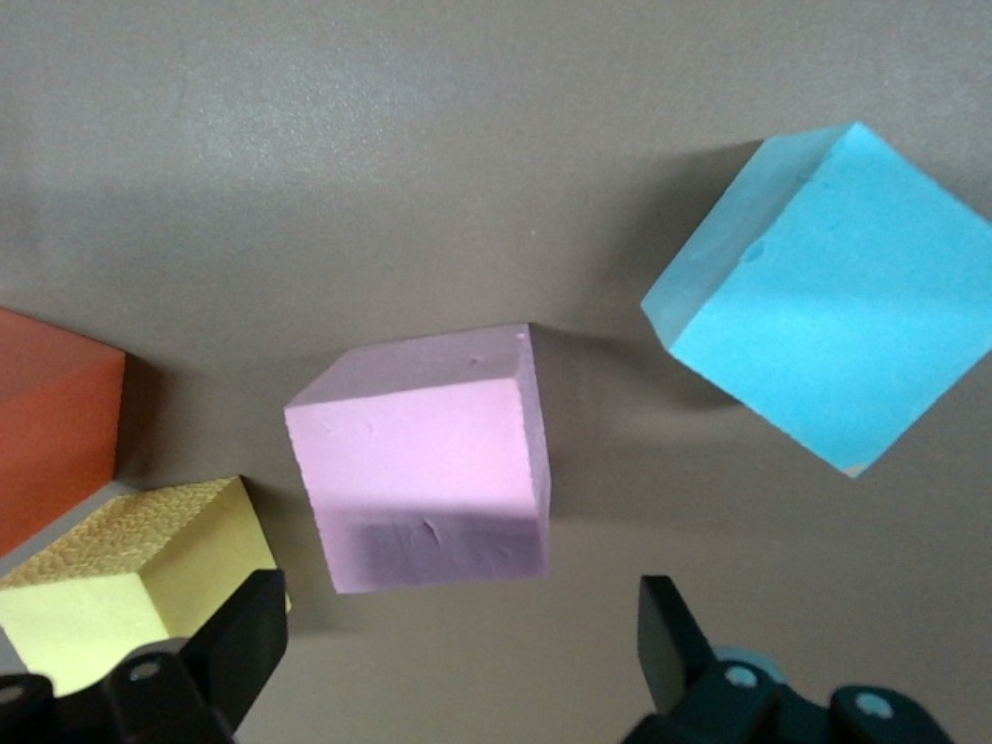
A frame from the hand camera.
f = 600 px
can u tell if the light blue cube located at (828,295) is left or right of gripper -> right
Need the left-right offset of the orange block located at (59,378) wrt the fingertips. -> left 13.5 cm
Work out how much the end effector should move sideways and vertically to point at the small matte pink foam cube located at (419,434). -> left 1.1 cm, up 4.8 cm
what's the forward distance to the orange block located at (59,378) from the fingertips along the approach axis -> 3.7 cm
In the wrist-mounted camera's picture, how far above or below the tool's aim does the orange block located at (59,378) appear? -> up 5.9 cm
